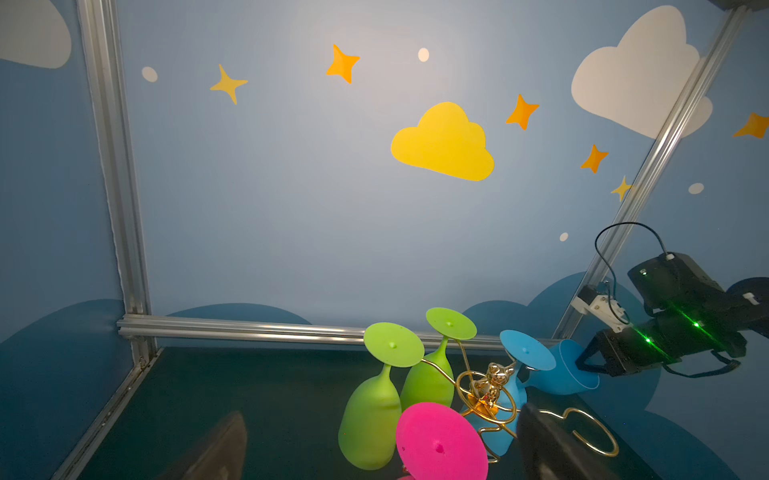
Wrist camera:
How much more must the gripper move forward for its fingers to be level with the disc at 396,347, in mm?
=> 186
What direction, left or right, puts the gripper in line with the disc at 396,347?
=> right
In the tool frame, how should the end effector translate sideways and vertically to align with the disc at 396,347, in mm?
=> 24 right, 137 down
